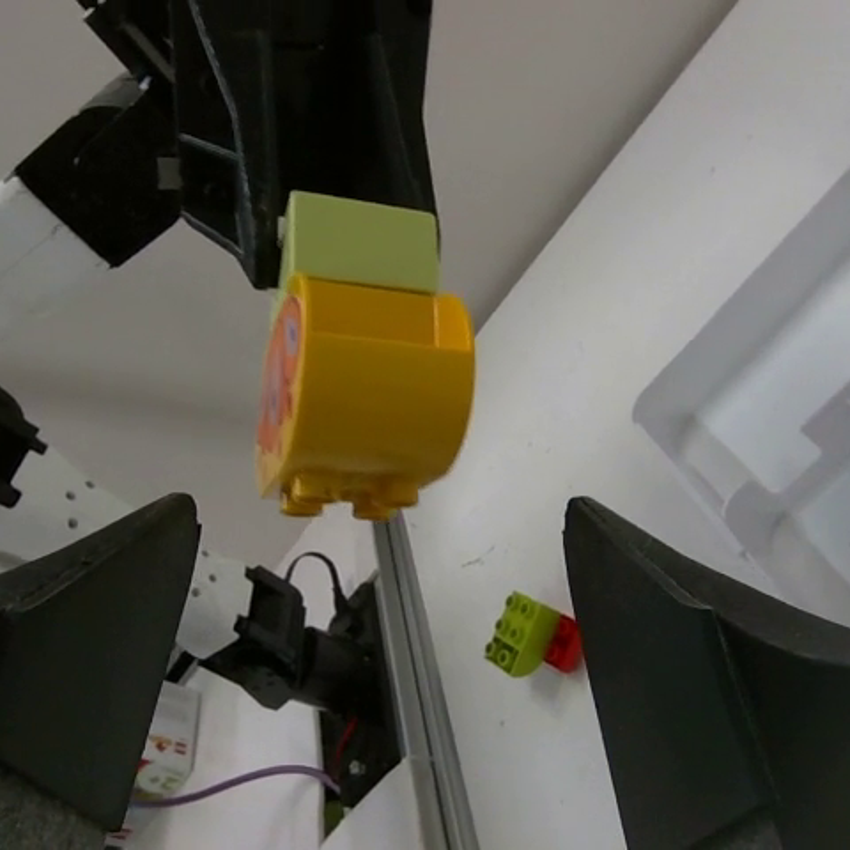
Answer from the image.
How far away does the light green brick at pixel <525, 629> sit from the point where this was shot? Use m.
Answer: 0.423
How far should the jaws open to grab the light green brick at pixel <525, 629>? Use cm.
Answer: 3.2
